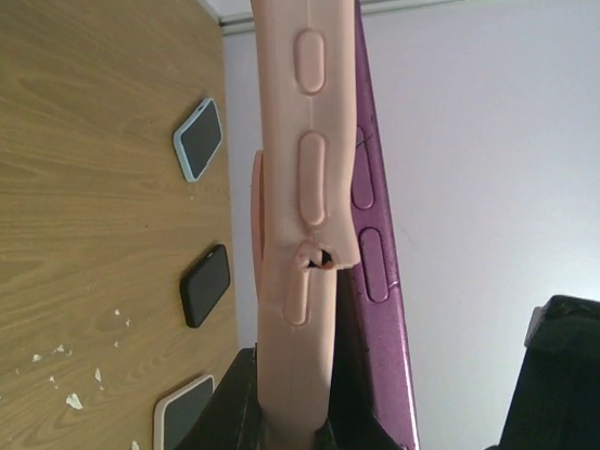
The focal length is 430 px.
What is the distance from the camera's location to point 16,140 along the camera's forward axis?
0.309 metres

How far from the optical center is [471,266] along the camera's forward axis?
0.744m

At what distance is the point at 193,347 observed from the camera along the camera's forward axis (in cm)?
59.1

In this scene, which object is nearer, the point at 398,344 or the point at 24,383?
the point at 398,344

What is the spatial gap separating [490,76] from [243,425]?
2.602 feet

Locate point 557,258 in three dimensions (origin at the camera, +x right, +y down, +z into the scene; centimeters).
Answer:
(42.7, 5.6, 71.7)

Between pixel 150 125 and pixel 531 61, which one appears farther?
pixel 531 61

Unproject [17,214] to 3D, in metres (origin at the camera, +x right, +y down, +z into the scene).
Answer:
(-0.211, -0.008, 0.308)

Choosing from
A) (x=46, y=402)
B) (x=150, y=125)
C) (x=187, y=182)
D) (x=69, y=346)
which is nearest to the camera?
(x=46, y=402)

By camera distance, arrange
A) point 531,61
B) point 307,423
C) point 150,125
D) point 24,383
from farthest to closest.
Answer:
point 531,61 → point 150,125 → point 24,383 → point 307,423

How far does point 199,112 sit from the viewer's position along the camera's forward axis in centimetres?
61.3

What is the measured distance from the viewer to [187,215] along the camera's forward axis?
0.588 metres

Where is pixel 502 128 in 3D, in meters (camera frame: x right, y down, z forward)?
(0.342, -0.163, 0.726)

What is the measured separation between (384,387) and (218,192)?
2.169 feet

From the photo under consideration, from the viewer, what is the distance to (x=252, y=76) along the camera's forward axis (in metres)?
0.802

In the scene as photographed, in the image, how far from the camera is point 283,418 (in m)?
0.060

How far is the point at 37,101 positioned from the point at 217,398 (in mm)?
351

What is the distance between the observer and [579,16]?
0.698m

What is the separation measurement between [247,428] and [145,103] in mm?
495

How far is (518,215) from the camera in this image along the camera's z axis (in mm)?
727

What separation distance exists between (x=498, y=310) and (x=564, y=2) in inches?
20.47

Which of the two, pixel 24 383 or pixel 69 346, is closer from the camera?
pixel 24 383

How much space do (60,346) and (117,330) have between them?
8.0 cm
